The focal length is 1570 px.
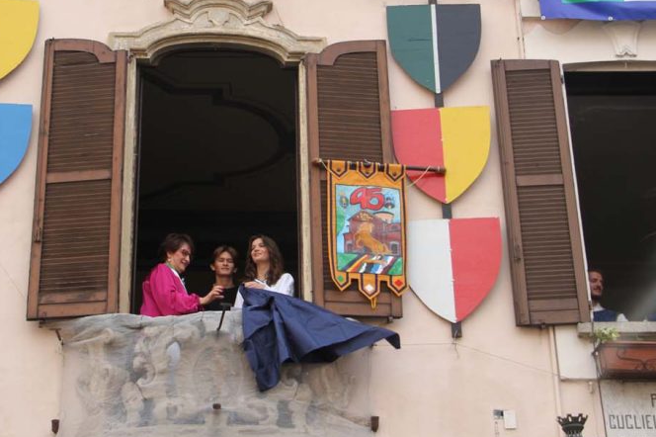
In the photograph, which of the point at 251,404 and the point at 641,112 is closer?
the point at 251,404

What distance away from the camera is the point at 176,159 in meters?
16.5

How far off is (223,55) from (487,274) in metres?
3.88

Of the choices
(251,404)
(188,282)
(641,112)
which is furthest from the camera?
(188,282)

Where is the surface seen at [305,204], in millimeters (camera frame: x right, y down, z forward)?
(-162, -105, 11452)

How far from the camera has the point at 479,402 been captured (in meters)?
10.9

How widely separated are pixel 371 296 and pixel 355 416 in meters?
0.89

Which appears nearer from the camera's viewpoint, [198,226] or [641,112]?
[641,112]

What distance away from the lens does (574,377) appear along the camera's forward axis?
1094 cm

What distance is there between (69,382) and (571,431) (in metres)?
3.54

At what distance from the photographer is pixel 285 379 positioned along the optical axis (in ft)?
34.4

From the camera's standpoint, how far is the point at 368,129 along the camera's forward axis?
11.7m

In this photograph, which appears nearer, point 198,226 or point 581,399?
point 581,399

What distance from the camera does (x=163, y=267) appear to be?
11.2 metres

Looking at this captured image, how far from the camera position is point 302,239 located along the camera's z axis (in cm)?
1144

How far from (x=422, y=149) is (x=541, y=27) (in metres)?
1.47

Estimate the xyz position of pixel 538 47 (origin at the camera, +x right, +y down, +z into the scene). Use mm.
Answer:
(1631, -1318, 12156)

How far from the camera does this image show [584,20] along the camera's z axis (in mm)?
12223

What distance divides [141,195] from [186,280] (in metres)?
1.03

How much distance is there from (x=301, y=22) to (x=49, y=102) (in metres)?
2.05

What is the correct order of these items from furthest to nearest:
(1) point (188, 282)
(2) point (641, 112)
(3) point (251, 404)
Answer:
(1) point (188, 282), (2) point (641, 112), (3) point (251, 404)

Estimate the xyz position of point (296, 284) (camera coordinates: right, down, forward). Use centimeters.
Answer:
(-28, 59, 1415)

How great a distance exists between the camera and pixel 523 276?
11.2 m
